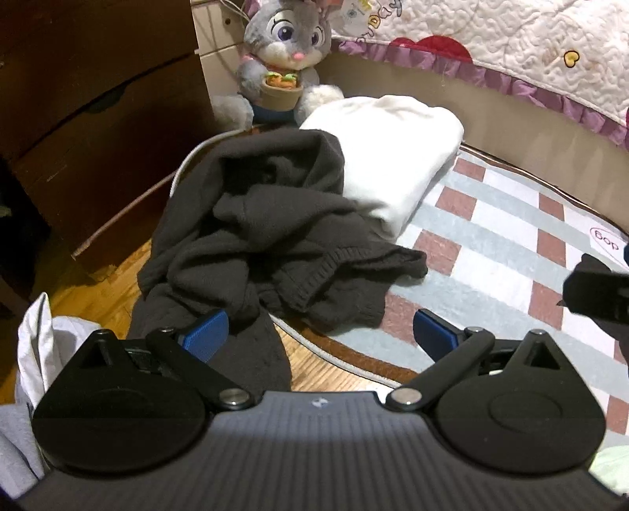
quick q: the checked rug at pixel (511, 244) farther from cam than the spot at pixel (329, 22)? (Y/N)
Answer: N
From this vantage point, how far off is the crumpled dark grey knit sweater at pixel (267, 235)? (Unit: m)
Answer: 0.303
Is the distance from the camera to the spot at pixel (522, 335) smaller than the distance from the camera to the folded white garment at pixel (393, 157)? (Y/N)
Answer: Y
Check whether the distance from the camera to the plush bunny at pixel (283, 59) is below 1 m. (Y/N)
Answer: Y
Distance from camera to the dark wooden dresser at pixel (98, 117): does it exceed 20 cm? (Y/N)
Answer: Y
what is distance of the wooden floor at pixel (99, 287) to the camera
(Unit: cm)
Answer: 40.4
